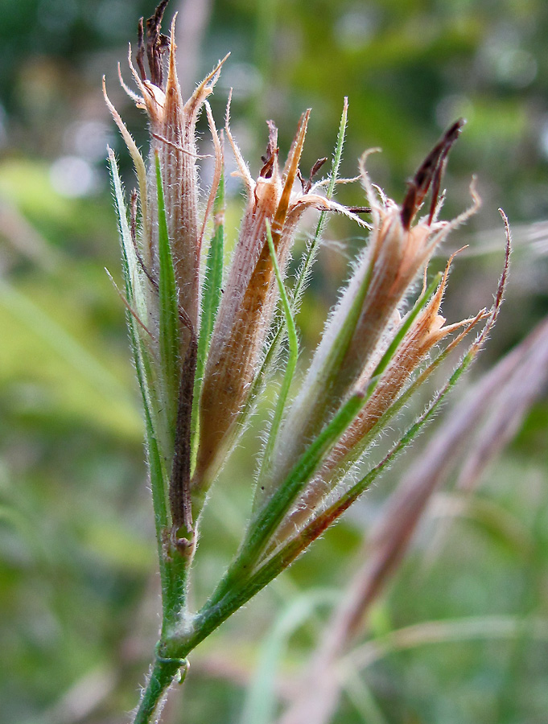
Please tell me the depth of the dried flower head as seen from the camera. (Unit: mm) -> About 58 mm.
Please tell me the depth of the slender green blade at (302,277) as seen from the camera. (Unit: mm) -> About 56 mm.
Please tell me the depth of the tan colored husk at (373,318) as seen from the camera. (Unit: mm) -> About 53 mm.
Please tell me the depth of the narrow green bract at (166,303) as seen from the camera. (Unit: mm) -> About 55 mm.
